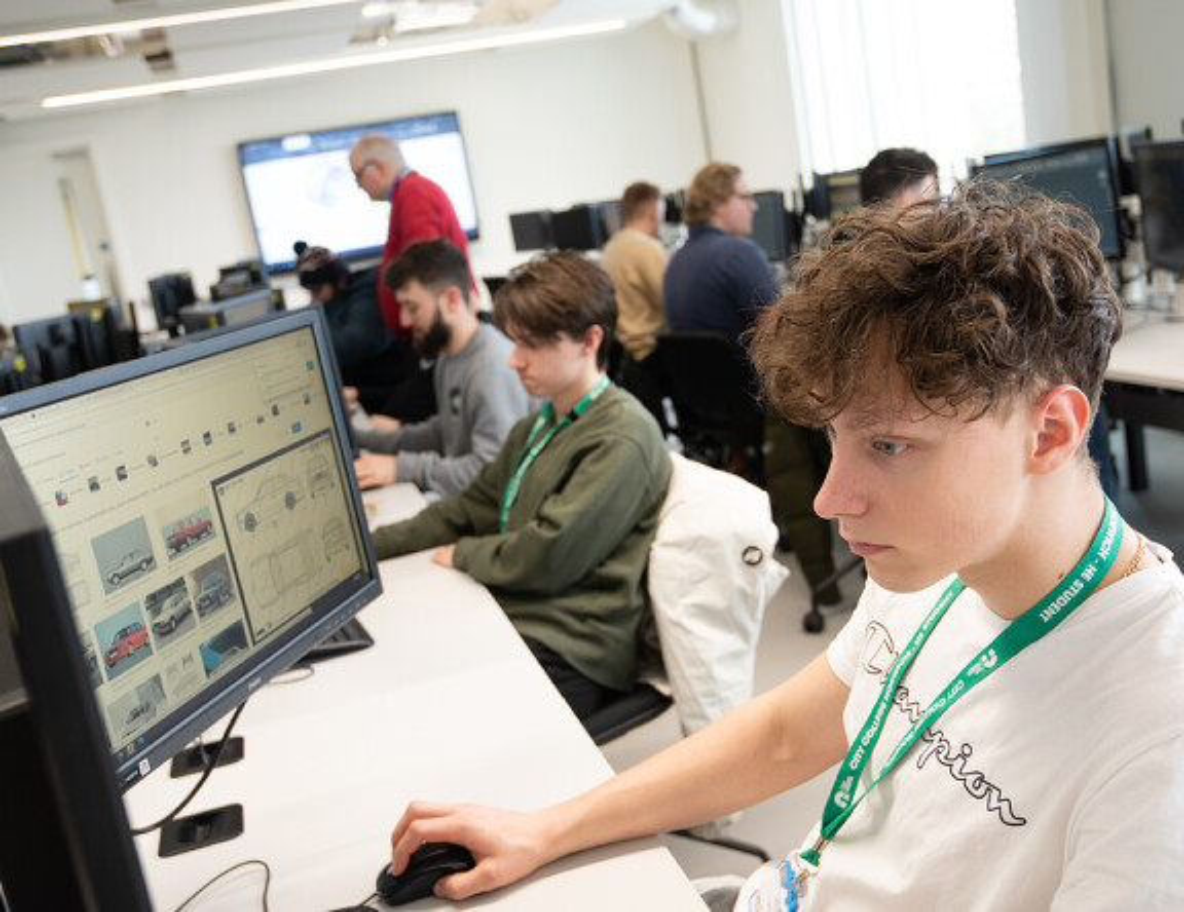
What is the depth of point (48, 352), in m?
4.43
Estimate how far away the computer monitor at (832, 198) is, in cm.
544.5
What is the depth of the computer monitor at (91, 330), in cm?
471.1
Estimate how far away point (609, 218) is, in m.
7.36
